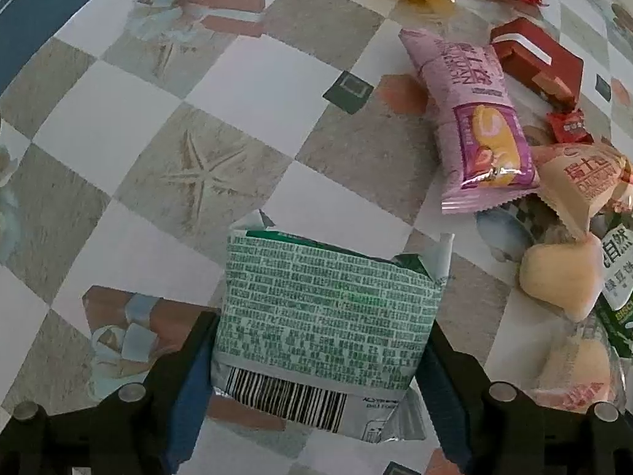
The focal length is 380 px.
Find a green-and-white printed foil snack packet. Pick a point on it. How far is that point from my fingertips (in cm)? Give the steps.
Where the fingertips would meet: pixel (311, 321), depth ≈ 13.1 cm
Green-and-white printed foil snack packet: pixel (322, 333), depth ≈ 9.4 cm
Forward = object depth - fingertip depth = 9.4 - 13.1 = -3.7 cm
Right of the fingertips ≈ 0.3 cm
Down from the fingertips ≈ -0.6 cm
Straight-line distance = sqrt(forward^2 + right^2 + down^2) = sqrt((-3.7)^2 + 0.3^2 + (-0.6)^2) = 3.8 cm
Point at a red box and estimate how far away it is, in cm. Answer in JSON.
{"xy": [527, 51], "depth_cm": 19.5}
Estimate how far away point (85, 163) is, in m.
0.160
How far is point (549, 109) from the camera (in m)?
0.216
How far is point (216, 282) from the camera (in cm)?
15.6
